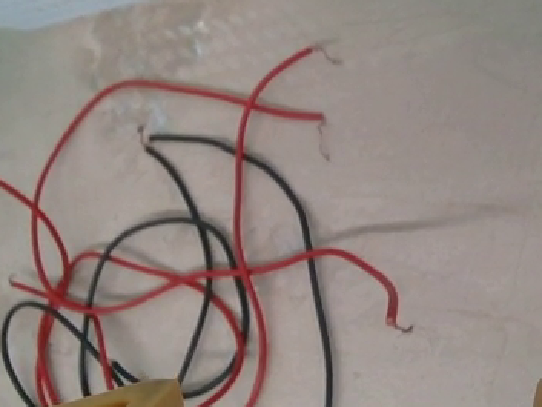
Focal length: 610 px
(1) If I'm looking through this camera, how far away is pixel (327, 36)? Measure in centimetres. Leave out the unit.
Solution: 29.1
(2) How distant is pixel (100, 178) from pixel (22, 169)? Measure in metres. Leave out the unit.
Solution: 0.061
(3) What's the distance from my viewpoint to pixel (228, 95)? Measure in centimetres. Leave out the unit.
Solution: 30.7
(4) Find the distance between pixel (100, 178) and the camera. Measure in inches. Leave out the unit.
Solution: 13.7
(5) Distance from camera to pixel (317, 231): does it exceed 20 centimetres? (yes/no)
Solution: Yes
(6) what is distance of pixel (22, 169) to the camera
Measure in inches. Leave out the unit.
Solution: 14.9
